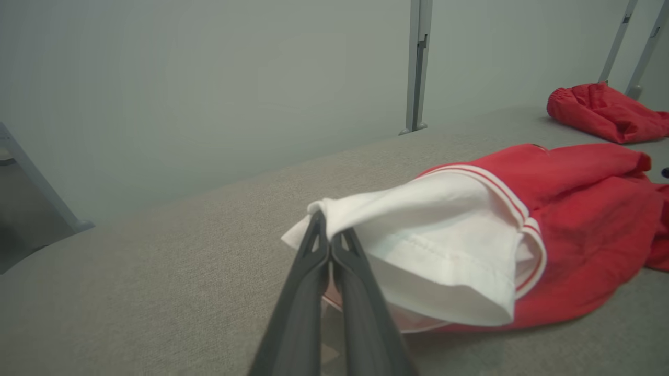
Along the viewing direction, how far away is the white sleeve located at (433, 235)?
110 mm

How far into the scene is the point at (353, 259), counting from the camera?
77 mm

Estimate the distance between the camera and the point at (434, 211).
110 mm

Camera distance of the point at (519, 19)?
773 mm

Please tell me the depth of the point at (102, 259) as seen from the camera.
294 mm

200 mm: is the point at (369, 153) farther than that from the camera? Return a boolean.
True

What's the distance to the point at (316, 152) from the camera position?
753 mm

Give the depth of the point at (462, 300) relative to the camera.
102 mm

